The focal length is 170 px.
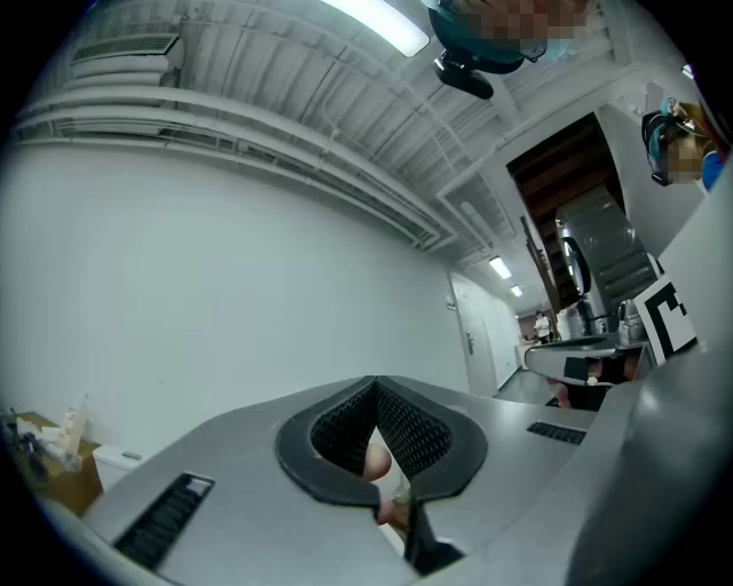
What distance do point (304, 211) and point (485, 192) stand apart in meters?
2.02

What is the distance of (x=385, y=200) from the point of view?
1483 millimetres

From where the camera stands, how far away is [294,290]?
3.359 ft

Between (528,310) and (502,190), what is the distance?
4.64 m

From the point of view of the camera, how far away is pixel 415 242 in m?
2.03

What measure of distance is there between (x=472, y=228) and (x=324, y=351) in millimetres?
2112

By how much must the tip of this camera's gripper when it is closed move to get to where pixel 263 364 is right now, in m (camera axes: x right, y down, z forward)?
(-0.533, 0.319, 0.660)

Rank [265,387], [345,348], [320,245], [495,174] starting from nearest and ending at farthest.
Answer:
[265,387] < [345,348] < [320,245] < [495,174]

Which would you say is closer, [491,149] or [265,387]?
[265,387]

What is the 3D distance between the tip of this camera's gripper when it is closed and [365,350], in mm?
1122

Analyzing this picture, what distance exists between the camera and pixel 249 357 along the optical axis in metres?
0.74

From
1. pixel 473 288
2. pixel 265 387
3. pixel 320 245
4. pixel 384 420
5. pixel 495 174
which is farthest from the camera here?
pixel 473 288

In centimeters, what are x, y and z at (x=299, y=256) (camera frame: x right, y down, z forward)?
(-45.9, -23.8, 112.2)

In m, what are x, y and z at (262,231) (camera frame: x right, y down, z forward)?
(-0.691, -0.400, 1.016)

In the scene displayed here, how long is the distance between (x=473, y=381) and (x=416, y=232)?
81.91 inches

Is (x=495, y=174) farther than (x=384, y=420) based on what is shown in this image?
Yes

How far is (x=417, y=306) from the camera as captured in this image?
67.67 inches

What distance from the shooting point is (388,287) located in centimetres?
155.2

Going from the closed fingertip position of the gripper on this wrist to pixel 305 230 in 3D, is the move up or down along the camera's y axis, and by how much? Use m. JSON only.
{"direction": "up", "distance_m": 0.516}

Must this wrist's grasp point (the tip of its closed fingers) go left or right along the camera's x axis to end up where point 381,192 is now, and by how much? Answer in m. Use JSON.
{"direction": "right", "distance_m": 0.126}

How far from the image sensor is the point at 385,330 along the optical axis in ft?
4.42

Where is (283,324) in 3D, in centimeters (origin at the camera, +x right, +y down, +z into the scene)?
(-46.9, 18.4, 90.9)

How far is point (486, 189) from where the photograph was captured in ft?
5.28

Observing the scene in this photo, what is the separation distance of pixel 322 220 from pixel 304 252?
390 millimetres

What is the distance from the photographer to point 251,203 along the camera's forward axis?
1.02m

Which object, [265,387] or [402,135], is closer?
[265,387]

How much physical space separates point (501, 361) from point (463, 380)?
1.79 meters
